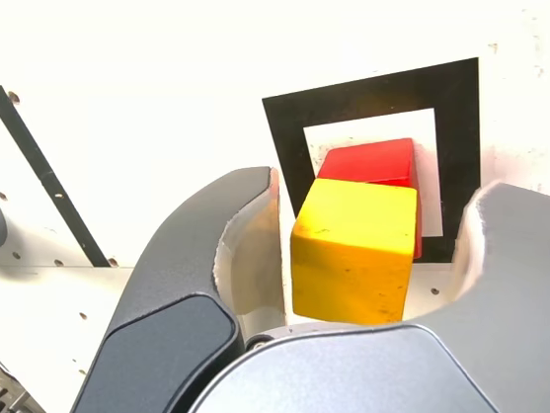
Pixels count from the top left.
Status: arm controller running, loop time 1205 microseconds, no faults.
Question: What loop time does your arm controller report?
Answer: 1205 microseconds

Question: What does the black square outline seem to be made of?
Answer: Probably black tape

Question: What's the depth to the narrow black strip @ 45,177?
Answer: 27.8cm.

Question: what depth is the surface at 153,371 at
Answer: 6.2cm.

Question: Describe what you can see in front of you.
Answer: A yellow block sits between the two grey gripper fingers, with a red block just behind it. They are over a white surface with small holes, near a black square outline. A black line also runs across the surface on the left.

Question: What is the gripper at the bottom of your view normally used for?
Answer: It is used for grasping and holding objects so they can be moved.

